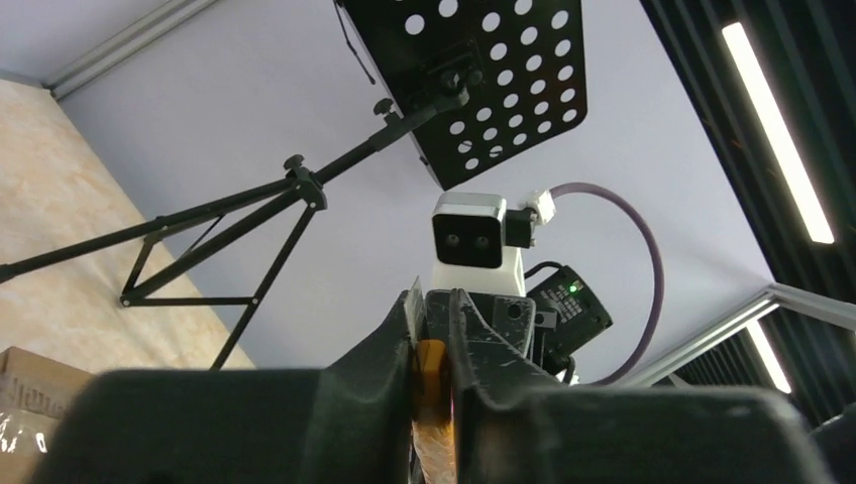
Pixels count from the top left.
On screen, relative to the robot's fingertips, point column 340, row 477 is lower.
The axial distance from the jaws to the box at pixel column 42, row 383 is 3 cm.
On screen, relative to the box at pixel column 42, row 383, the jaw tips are higher.
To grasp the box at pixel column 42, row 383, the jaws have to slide left.
